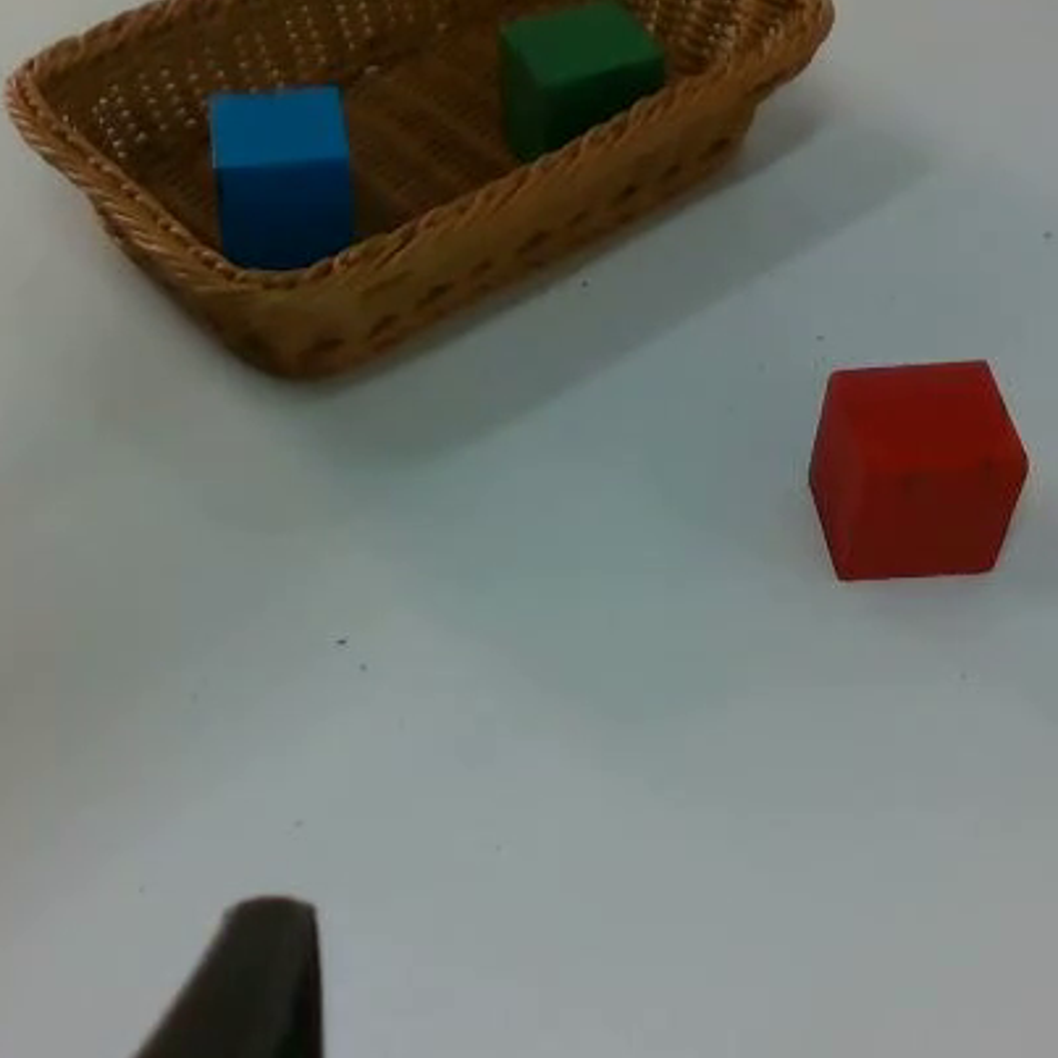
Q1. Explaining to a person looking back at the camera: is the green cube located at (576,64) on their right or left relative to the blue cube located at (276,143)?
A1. left

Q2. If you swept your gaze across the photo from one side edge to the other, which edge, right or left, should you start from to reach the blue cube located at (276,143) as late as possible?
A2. right

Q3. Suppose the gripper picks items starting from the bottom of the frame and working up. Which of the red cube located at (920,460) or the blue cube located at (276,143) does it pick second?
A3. the blue cube

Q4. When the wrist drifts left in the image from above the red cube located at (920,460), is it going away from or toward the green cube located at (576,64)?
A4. toward

